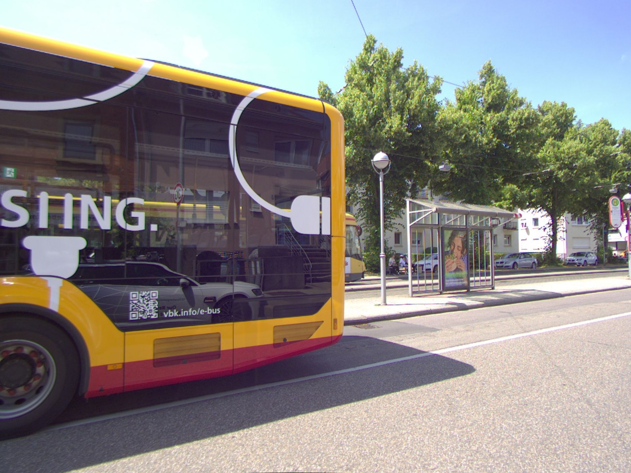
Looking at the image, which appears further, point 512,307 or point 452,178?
point 452,178

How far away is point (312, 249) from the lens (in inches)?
175

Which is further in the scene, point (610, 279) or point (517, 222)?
point (517, 222)

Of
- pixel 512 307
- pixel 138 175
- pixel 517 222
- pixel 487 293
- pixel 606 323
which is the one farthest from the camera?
pixel 517 222

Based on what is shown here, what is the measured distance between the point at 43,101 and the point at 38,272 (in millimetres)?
1340

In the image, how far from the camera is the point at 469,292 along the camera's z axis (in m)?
11.7

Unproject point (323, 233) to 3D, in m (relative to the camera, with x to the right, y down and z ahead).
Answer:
(0.09, -0.03, 4.57)

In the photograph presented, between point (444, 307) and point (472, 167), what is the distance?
21.5 m

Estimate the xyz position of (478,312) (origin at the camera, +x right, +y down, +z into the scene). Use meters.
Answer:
(3.61, 1.63, 8.81)

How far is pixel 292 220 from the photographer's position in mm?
4304

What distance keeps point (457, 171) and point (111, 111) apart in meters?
27.9

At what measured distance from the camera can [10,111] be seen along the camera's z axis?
10.1ft

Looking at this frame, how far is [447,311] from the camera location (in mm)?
8882

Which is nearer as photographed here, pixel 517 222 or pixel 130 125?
pixel 130 125

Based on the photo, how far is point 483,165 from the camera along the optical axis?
28.5 m

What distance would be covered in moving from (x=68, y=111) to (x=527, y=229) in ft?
220

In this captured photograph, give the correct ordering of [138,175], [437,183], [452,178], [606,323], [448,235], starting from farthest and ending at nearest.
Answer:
[437,183]
[452,178]
[448,235]
[606,323]
[138,175]

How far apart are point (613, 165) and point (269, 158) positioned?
133 ft

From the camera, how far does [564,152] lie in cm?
3129

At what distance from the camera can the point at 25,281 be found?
294cm

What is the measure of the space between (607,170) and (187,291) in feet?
148

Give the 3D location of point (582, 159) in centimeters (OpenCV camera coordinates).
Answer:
(2120, -590, 3210)

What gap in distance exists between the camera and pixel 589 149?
32.9 m
